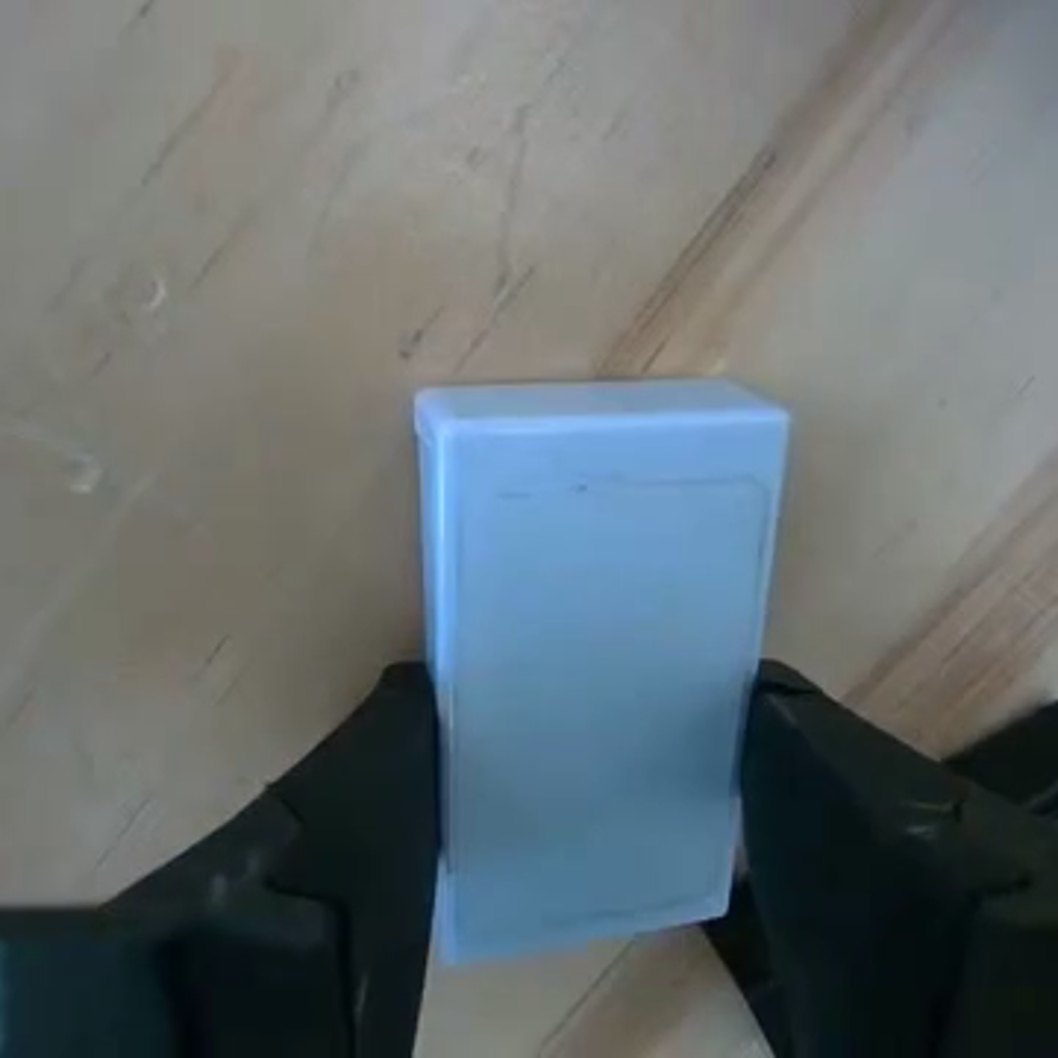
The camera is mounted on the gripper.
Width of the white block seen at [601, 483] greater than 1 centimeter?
yep
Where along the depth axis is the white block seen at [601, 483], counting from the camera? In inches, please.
3.3 inches from the camera.
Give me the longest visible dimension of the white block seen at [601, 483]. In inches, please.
Best guess, 2.3 inches.
